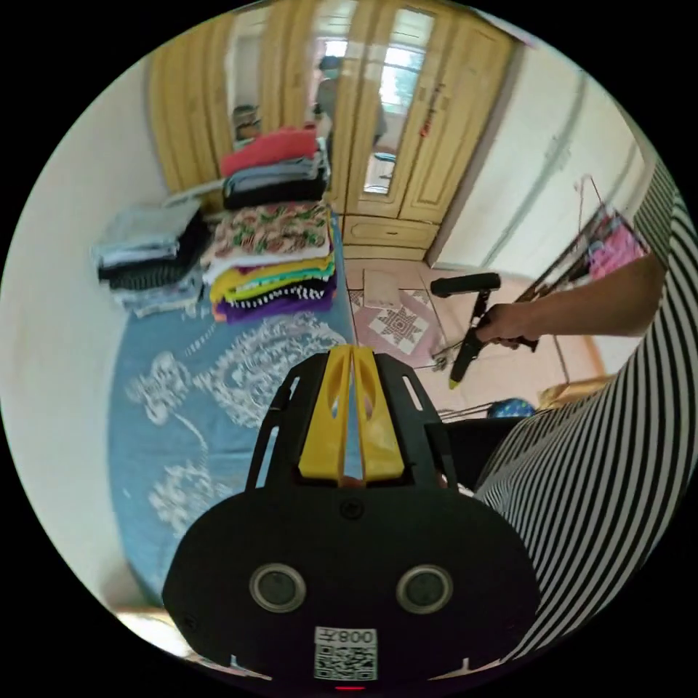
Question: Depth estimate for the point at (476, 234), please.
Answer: Maybe 145.9 cm.

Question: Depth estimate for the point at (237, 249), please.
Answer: Maybe 50.8 cm.

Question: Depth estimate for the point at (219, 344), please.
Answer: Maybe 65.5 cm.

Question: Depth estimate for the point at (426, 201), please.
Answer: Maybe 126.9 cm.

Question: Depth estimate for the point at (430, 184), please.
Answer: Maybe 112.3 cm.

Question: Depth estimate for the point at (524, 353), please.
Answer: Maybe 152.0 cm.

